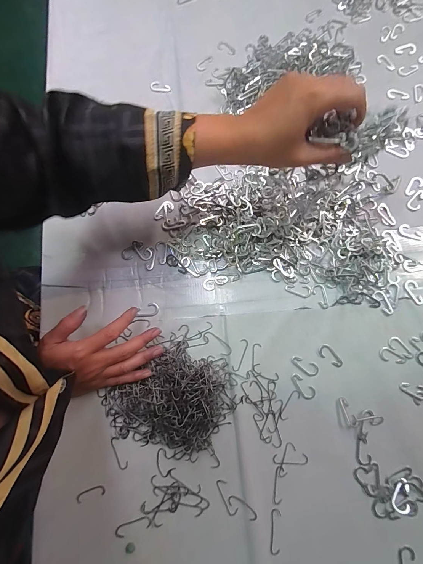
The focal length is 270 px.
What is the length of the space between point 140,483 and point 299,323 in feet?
0.95

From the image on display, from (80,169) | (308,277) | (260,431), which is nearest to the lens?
(80,169)

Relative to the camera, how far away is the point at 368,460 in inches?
13.14

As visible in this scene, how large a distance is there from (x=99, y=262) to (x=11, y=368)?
0.23m

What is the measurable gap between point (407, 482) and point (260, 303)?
27.9 centimetres

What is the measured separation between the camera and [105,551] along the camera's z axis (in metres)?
0.32

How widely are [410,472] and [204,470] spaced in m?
0.26

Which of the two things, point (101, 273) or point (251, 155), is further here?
point (101, 273)

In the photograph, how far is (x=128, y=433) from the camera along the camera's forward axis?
1.137ft

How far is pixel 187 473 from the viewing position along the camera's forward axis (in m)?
0.34

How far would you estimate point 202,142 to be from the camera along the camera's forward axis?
262mm

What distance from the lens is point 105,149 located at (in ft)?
0.84

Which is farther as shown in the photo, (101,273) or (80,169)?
(101,273)

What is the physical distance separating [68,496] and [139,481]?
89 mm

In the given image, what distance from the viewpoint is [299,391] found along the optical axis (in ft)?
1.16

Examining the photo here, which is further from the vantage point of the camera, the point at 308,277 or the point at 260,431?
the point at 308,277

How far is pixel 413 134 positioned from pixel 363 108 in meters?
0.30

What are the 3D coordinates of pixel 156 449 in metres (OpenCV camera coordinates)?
(-0.069, 0.214, 0.342)

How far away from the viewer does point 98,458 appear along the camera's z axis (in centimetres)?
34.1

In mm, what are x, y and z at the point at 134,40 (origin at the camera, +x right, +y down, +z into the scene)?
(-140, -439, 494)

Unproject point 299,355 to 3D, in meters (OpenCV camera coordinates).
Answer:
(0.120, 0.100, 0.365)

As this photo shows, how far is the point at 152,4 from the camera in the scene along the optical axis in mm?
521

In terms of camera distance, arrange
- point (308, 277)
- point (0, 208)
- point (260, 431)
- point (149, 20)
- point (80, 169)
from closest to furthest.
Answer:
point (0, 208)
point (80, 169)
point (260, 431)
point (308, 277)
point (149, 20)
